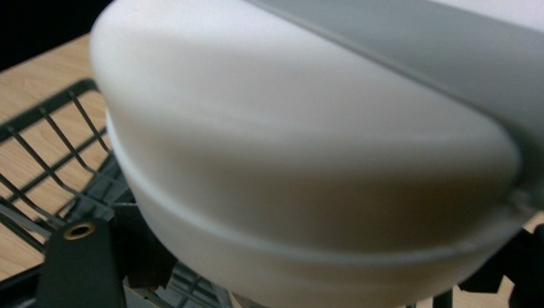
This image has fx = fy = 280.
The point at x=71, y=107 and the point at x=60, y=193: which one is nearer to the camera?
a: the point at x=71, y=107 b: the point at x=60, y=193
b
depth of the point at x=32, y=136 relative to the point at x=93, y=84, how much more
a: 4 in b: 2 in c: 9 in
a
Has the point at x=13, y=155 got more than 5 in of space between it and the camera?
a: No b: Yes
b
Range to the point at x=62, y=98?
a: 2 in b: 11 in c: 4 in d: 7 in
d
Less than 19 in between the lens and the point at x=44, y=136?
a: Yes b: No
a
